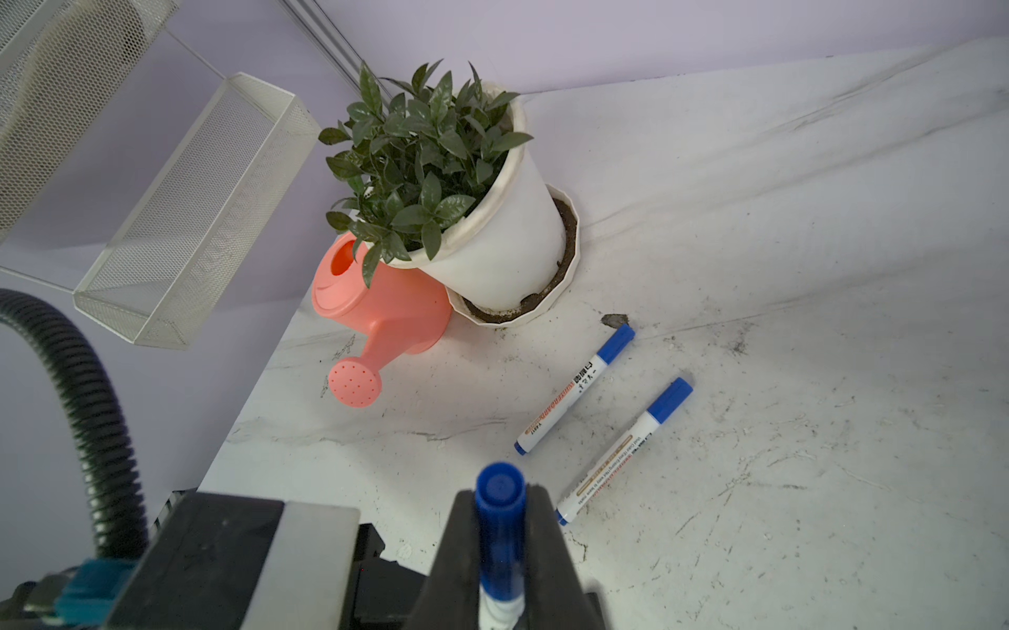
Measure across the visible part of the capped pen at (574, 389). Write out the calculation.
Actual size ~ 13.5 cm
Opposite edges: (517, 451), (631, 328)
Size in the image = sqrt((631 - 517)**2 + (451 - 328)**2) = 168 px
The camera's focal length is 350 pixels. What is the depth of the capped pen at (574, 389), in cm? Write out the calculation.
Distance = focal length * actual size / size in the image = 350 * 13.5 / 168 = 28.1 cm
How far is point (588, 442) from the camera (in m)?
0.29
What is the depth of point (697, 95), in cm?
35.6
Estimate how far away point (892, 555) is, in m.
0.19
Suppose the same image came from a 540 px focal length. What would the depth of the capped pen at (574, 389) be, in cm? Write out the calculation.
Distance = focal length * actual size / size in the image = 540 * 13.5 / 168 = 43.4 cm
